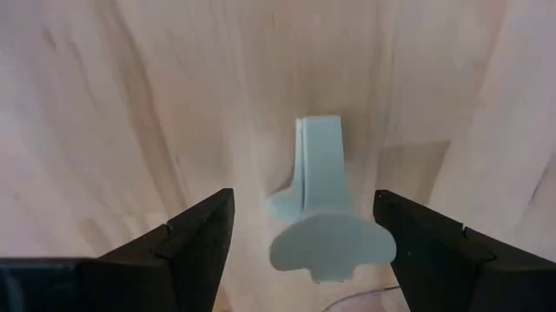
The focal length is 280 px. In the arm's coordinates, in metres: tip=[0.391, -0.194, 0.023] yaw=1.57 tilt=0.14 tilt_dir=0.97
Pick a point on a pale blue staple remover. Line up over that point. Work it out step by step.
Pale blue staple remover: at (319, 212)
Where the gripper would land: (305, 207)
Error right in the image ≈ -0.001 m
Error up in the image ≈ 0.015 m
Image right, in the arm's axes = (cos(yaw), sin(yaw)) = (cos(1.57), sin(1.57)) = (0.001, 1.000)
Image up, in the arm's axes = (-sin(yaw), cos(yaw)) = (-1.000, 0.001)
Move = error right × image right + error up × image up = -0.001 × (0.001, 1.000) + 0.015 × (-1.000, 0.001) = (-0.015, -0.001) m
Goal = tip + move = (0.391, -0.194) + (-0.015, -0.001) = (0.376, -0.195) m
Distance to move = √((-0.015)² + (-0.001)²) = 0.015 m
Lined up before the move (within 0.02 m)? 0.015 < 0.02, so yes
